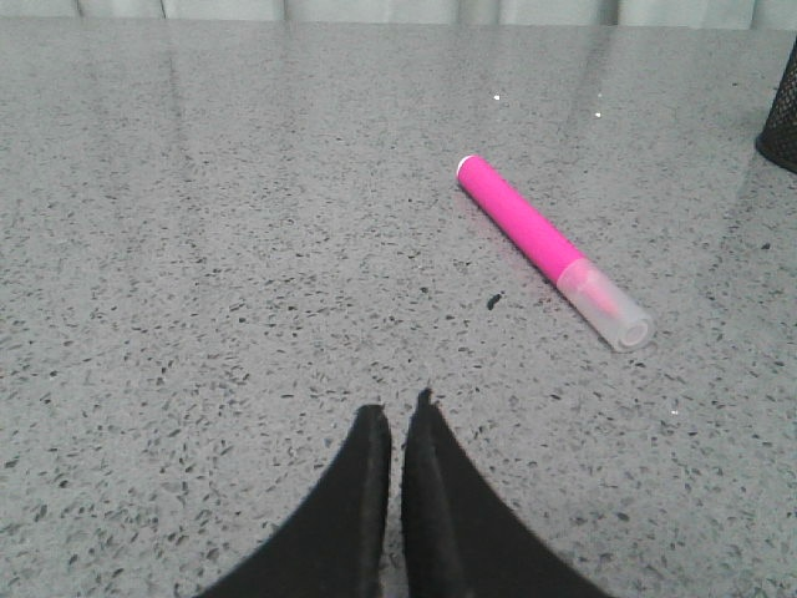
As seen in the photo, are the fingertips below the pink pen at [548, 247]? Yes.
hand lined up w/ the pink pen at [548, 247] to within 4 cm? No
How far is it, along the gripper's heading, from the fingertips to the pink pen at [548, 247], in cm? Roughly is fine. 13 cm in the pointing direction.
